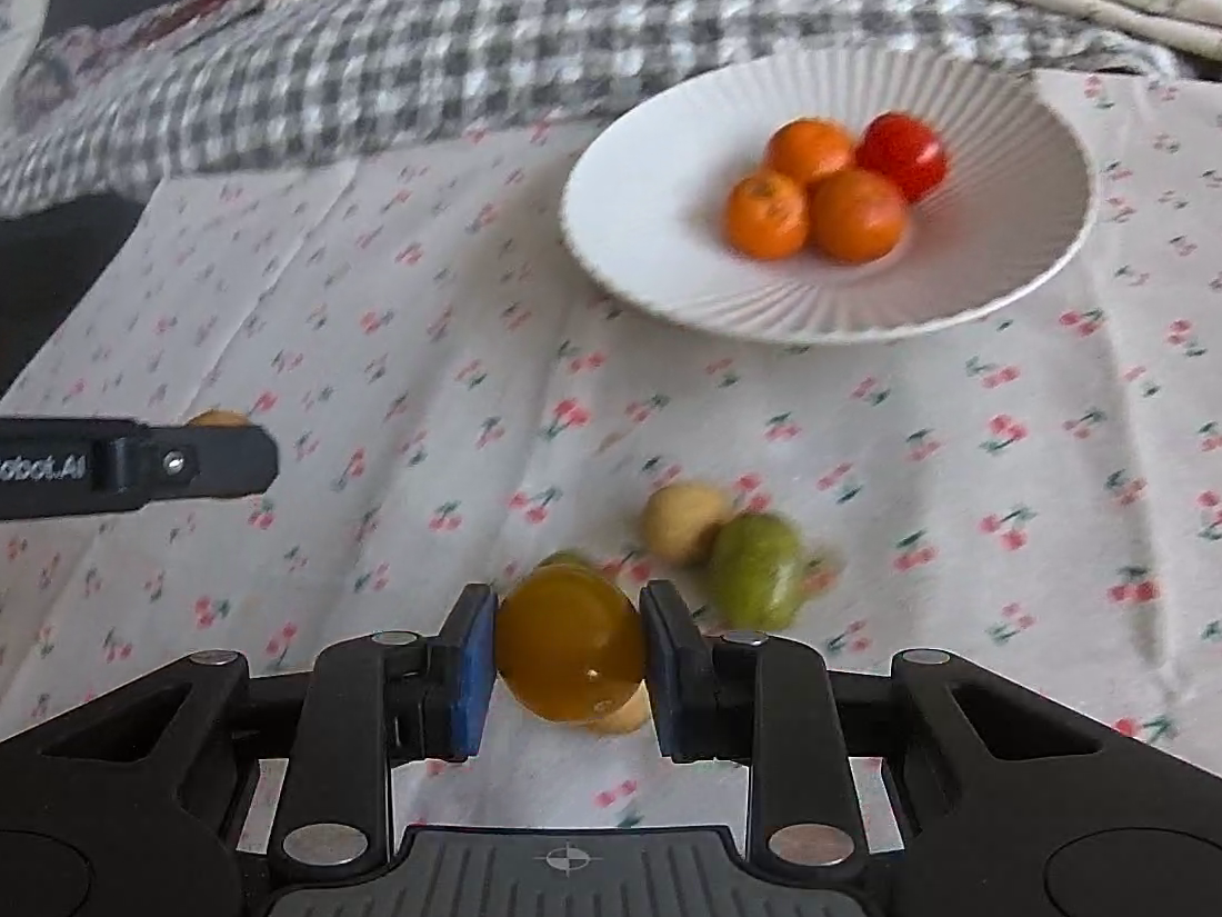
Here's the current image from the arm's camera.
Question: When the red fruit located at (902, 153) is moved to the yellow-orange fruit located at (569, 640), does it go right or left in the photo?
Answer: left

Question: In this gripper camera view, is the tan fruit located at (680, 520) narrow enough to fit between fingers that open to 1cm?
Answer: no

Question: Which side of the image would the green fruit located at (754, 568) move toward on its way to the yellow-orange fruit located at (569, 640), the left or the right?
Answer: left

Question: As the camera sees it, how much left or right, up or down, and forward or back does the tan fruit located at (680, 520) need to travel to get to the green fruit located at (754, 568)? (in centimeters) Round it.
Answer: right by 2cm, down by 1cm, back by 2cm

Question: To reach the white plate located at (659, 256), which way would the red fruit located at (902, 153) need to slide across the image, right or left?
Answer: left

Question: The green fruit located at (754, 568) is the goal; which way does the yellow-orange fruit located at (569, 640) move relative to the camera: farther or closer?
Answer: farther

